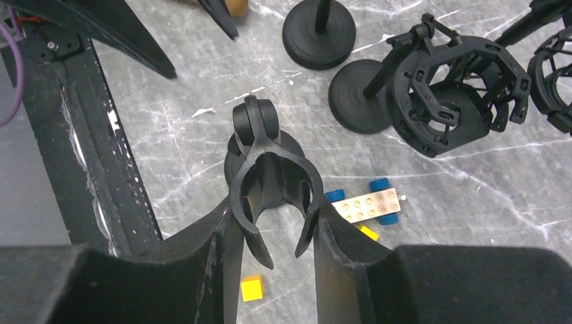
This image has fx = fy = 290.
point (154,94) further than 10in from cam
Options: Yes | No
Yes
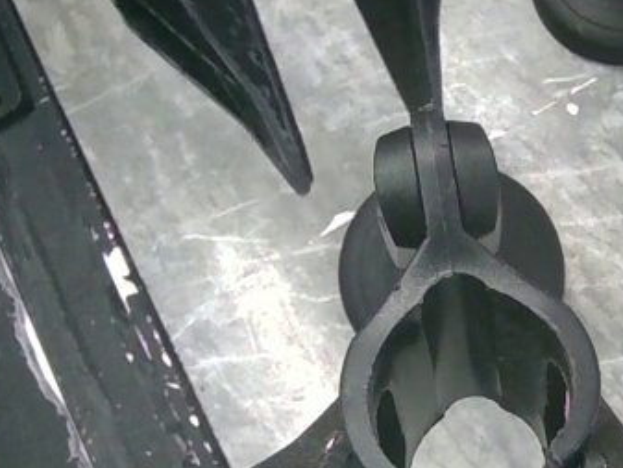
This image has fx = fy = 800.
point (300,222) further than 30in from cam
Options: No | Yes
No
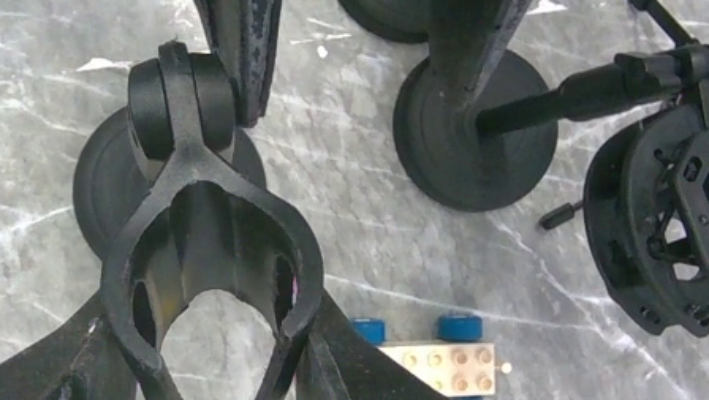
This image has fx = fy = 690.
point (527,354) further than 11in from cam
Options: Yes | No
Yes
